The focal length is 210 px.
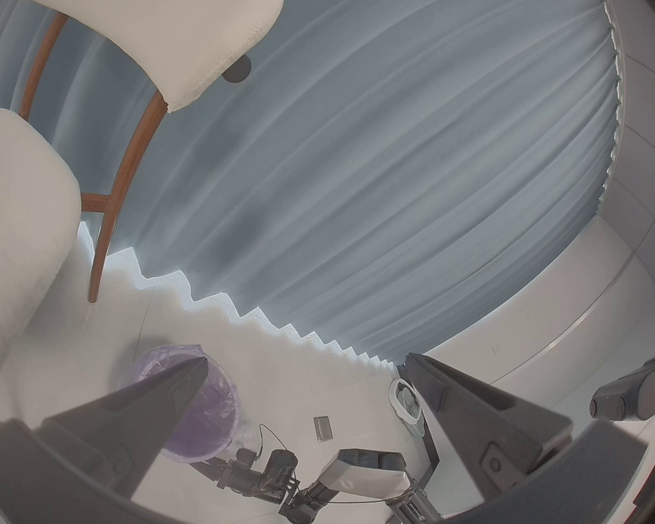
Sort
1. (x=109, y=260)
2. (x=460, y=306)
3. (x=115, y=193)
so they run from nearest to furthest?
(x=115, y=193) < (x=109, y=260) < (x=460, y=306)

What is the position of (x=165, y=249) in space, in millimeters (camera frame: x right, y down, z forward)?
(-463, -33, 508)

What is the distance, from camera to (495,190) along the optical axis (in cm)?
72.9

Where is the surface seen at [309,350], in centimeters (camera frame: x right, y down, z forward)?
(-9.4, 50.4, 115.4)

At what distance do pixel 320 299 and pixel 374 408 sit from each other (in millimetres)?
1047

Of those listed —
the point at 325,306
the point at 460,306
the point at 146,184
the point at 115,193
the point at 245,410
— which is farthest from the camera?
the point at 460,306

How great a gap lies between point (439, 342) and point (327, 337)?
52.51 inches

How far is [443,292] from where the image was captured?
117.6 centimetres

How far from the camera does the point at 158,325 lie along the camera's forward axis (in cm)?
54.0

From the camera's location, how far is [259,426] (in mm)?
623

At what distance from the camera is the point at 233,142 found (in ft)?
1.287

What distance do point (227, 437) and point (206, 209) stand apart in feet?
1.768

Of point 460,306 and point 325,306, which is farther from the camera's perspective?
point 460,306

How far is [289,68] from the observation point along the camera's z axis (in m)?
0.339

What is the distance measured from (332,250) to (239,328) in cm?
52.1

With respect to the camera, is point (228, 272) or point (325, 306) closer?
point (228, 272)

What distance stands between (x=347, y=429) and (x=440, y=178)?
48.89 inches

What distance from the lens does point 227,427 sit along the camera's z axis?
0.353m

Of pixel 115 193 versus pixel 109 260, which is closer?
pixel 115 193

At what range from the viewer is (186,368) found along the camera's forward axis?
6.4 centimetres

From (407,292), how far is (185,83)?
1151 millimetres

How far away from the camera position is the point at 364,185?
643 millimetres

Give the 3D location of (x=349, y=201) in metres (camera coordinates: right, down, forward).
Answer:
(0.073, -0.193, 0.671)
